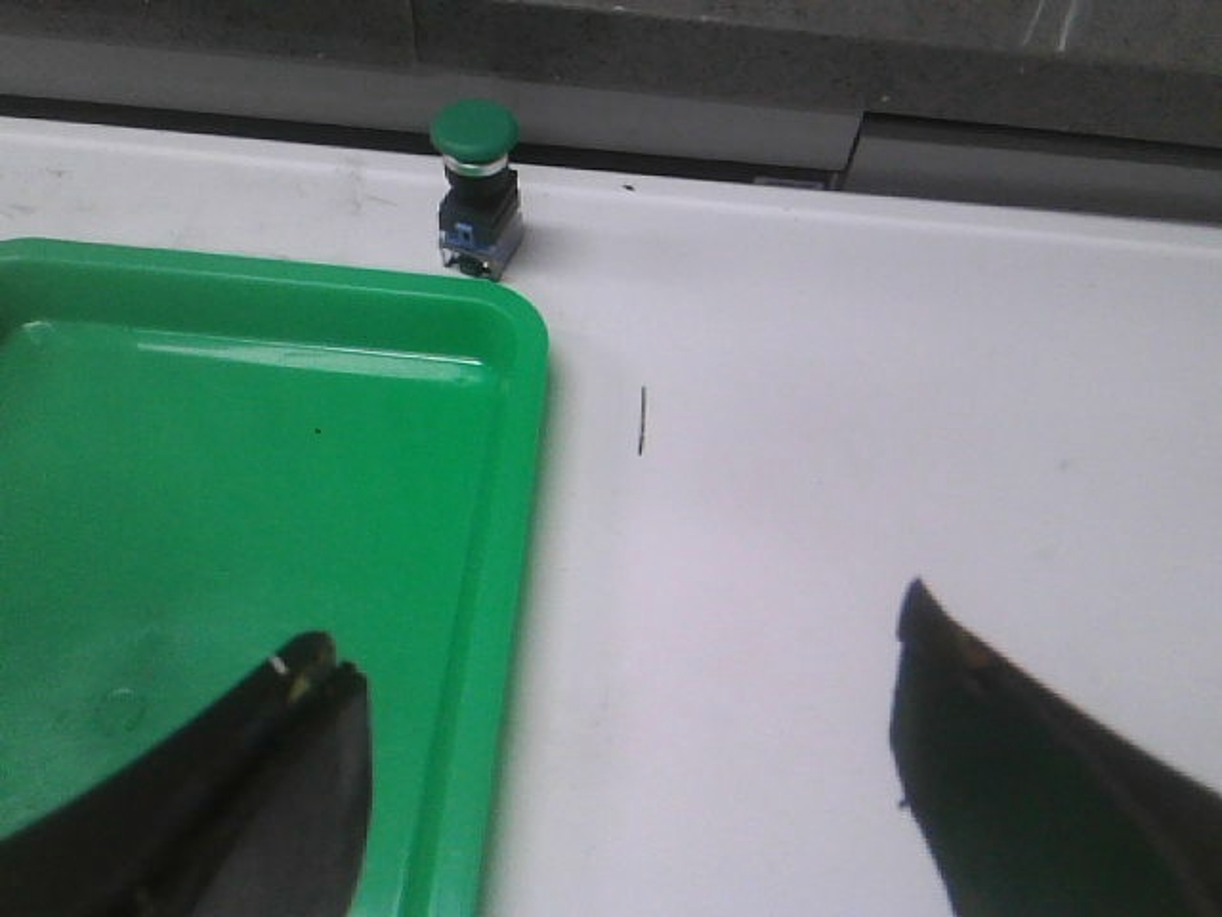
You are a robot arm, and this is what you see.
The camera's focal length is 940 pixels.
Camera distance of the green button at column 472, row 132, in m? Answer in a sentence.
The range from the camera to the green button at column 472, row 132 is 0.403 m.

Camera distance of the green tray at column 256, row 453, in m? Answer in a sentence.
The range from the camera to the green tray at column 256, row 453 is 0.386 m.

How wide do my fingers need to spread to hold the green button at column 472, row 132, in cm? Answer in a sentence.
The green button at column 472, row 132 is roughly 3.6 cm across.

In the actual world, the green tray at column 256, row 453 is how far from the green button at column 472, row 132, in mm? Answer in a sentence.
The segment joining the green tray at column 256, row 453 and the green button at column 472, row 132 has a length of 162 mm.

